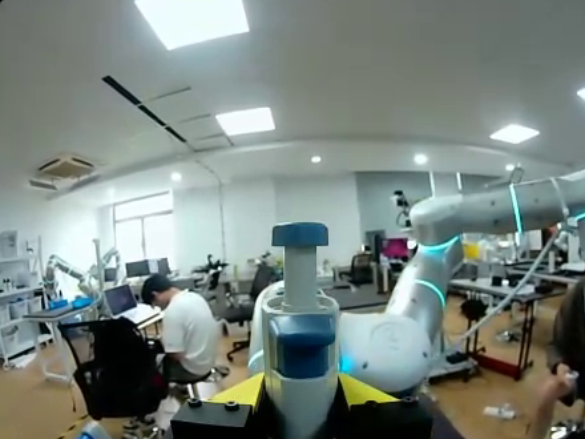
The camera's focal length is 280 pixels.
Q: Straight-line distance, the spot at pixel <251, 88> to the spot at pixel <182, 40> in m?
A: They're about 0.99 metres apart.
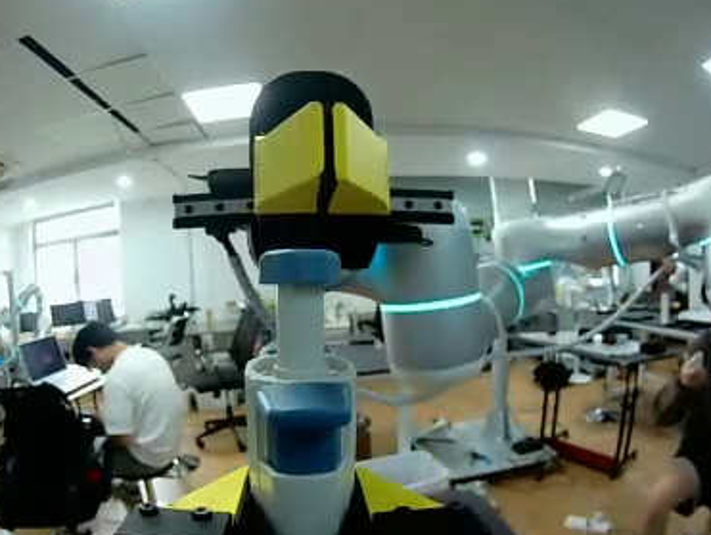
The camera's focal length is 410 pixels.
Q: Straight-line distance, the spot at pixel <570, 100> to the spot at pixel <361, 20> in m?
A: They're about 2.14 metres apart.
